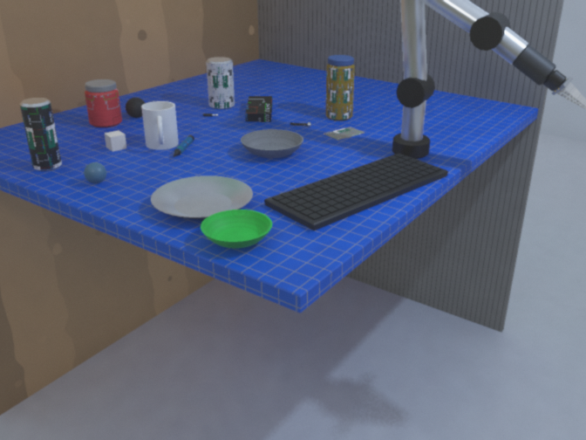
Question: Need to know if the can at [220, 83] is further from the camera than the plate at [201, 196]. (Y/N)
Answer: Y

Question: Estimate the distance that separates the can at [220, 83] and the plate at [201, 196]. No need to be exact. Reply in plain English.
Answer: Approximately 2ft.

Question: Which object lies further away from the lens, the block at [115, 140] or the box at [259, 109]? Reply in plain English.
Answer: The box, by depth.

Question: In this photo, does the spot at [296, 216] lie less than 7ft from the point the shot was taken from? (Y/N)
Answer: Y

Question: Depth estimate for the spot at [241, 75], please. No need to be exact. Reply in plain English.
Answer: About 6ft.

